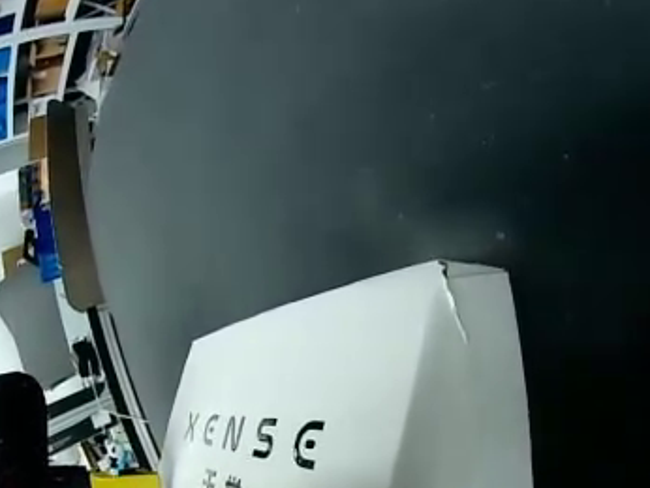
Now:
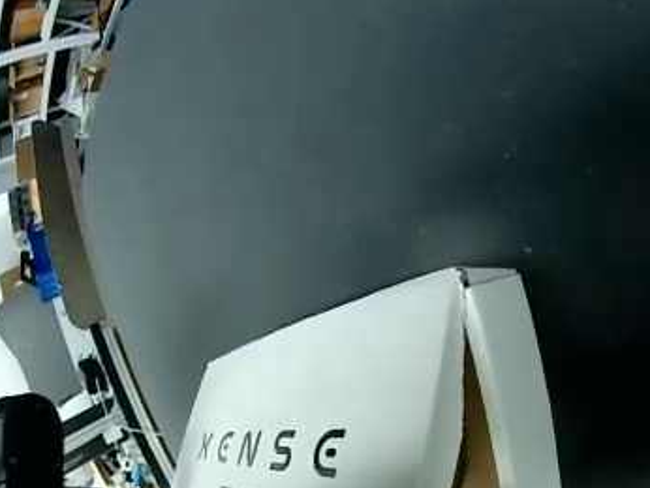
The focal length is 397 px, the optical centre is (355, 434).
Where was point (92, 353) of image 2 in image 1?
[88, 337]
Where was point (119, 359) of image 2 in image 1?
[112, 344]
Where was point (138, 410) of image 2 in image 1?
[127, 395]
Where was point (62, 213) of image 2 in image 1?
[70, 194]
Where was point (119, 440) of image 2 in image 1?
[107, 425]
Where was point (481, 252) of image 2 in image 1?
[467, 249]
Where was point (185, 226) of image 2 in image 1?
[184, 212]
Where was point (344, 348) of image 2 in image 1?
[321, 335]
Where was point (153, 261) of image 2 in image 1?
[151, 246]
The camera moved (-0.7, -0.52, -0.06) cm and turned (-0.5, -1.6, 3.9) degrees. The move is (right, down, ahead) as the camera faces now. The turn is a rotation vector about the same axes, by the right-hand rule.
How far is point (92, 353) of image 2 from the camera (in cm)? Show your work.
Match in image 1: (88, 337)
Lens distortion: too large to triangulate
Estimated depth ≈ 120.3 cm
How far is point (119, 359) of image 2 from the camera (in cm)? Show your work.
Match in image 1: (112, 344)
Lens distortion: too large to triangulate
Estimated depth ≈ 118.9 cm
